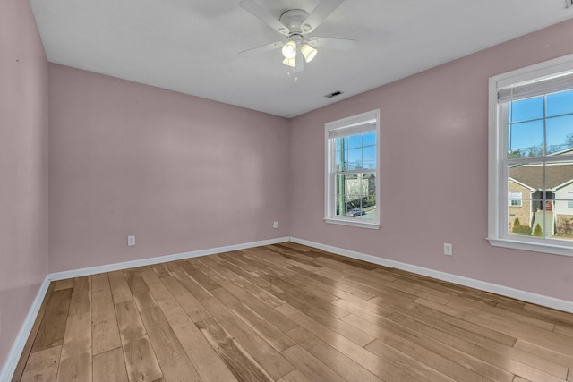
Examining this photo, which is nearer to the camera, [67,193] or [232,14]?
[232,14]

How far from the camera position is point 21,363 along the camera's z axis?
1.50 m

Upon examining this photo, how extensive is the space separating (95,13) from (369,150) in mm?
3332

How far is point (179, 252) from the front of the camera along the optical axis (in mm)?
3658

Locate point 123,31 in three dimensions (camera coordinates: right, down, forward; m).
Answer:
(-1.46, -1.42, 2.25)

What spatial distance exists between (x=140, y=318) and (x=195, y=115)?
2820 mm

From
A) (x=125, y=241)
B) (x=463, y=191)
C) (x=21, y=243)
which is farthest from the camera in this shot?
(x=125, y=241)

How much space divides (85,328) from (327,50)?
10.4 feet

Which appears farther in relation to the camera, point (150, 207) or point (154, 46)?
point (150, 207)

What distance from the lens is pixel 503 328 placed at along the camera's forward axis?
1854 millimetres

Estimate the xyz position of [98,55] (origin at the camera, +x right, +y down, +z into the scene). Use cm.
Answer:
(-197, -142, 263)

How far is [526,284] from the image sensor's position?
7.47 ft

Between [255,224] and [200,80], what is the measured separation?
243cm

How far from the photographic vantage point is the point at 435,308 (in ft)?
7.14

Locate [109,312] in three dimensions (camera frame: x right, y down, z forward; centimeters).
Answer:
(-149, 102, 212)

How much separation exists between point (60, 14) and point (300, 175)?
362 centimetres

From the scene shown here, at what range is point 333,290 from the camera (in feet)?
8.46

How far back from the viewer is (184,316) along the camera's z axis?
2062 mm

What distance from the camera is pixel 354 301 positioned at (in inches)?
91.5

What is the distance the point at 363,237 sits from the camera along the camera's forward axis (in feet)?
11.9

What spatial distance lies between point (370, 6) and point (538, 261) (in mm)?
2592

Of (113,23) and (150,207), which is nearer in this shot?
(113,23)

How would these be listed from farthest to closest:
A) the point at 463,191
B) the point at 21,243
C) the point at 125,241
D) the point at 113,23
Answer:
the point at 125,241, the point at 463,191, the point at 113,23, the point at 21,243
